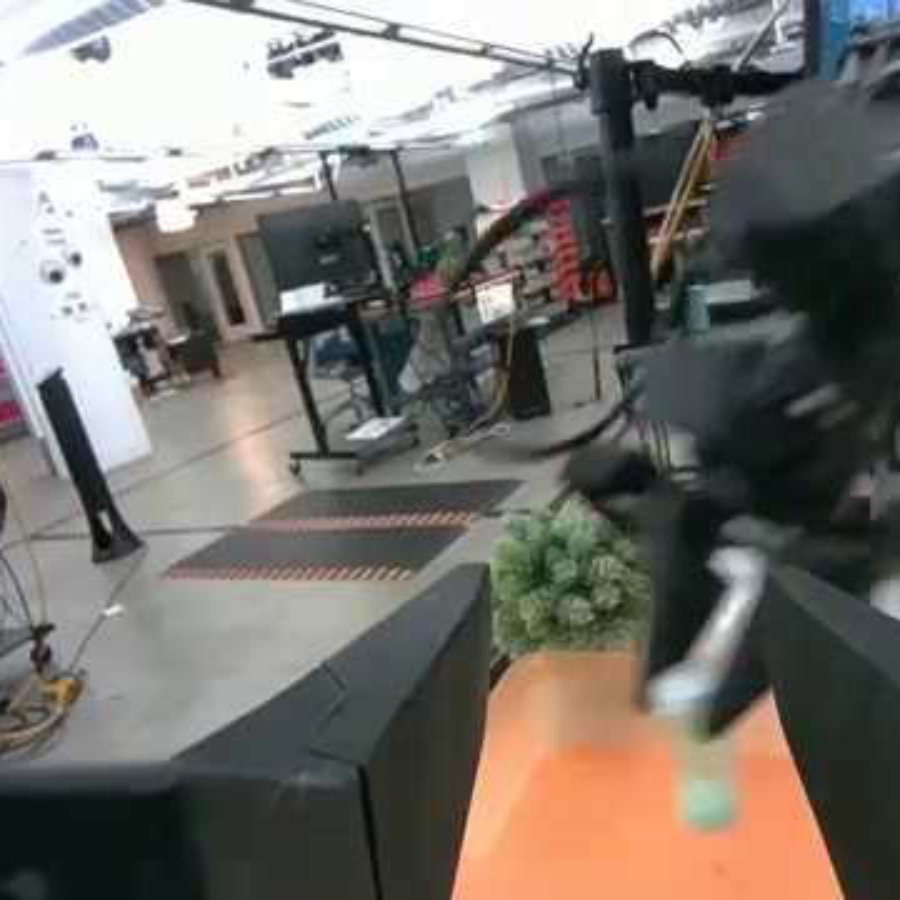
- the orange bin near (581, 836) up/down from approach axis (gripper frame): 12 inches down
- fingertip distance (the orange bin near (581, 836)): 16 inches
